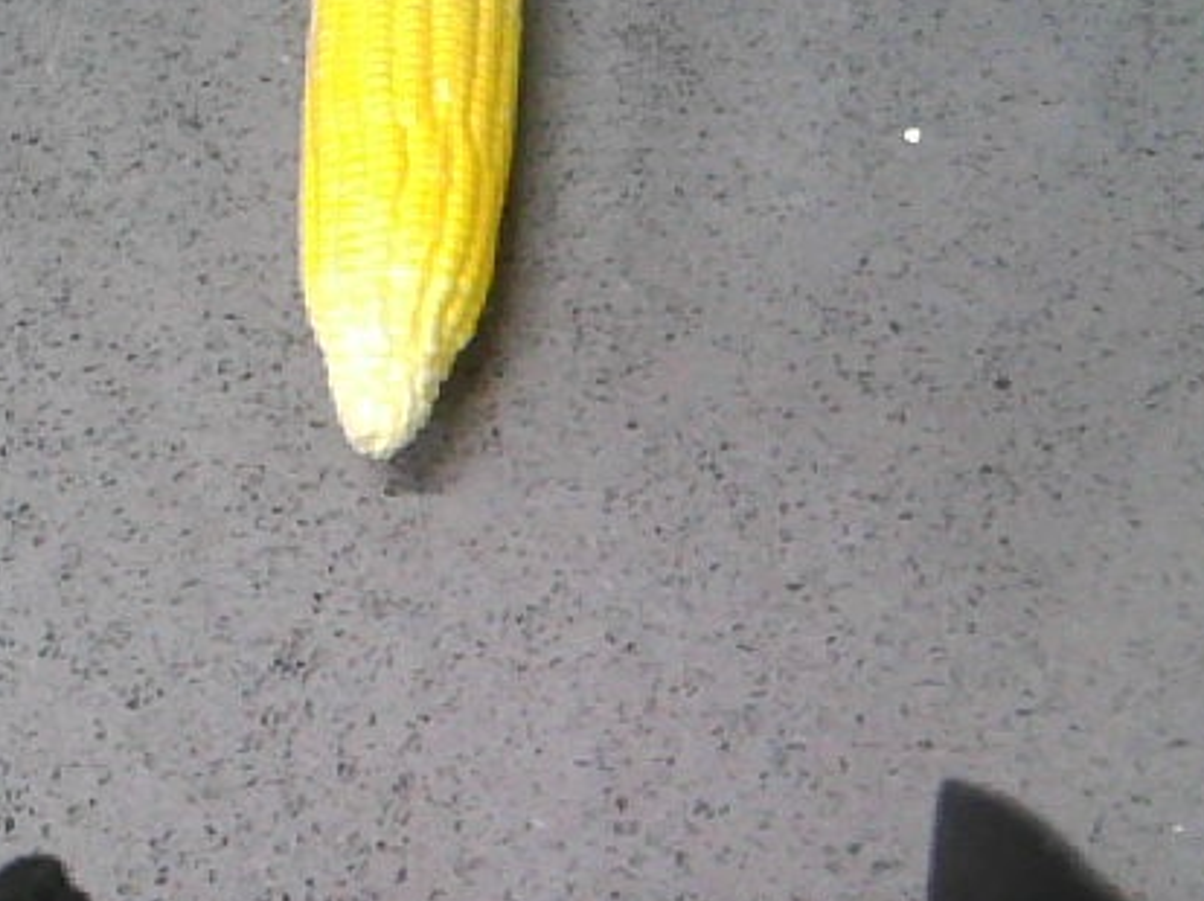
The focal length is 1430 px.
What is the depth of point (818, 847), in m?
0.264
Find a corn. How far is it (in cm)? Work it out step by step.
Position in the image: (417, 21)
Opposite edges: (303, 165), (506, 180)
Apparent size = √((506 − 303)² + (180 − 165)²) = 204 px
True size ≈ 4.5 cm
Distance from the camera = focal length × true size / apparent size = 1430 × 4.5 / 204 = 31.5 cm
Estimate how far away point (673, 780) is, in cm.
27.2
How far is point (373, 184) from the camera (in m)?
0.303
